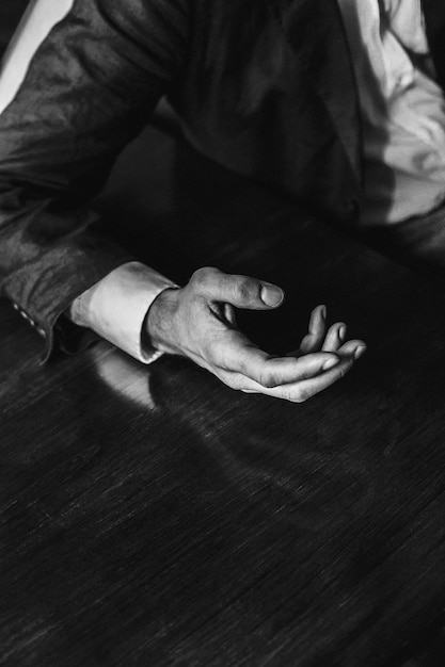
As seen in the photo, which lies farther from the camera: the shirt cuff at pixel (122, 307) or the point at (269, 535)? the shirt cuff at pixel (122, 307)
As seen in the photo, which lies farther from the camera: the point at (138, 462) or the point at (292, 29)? the point at (292, 29)
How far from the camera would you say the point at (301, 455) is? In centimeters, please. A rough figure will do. 102 centimeters
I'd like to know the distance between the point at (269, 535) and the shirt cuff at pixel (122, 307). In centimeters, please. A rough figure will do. 27 centimeters
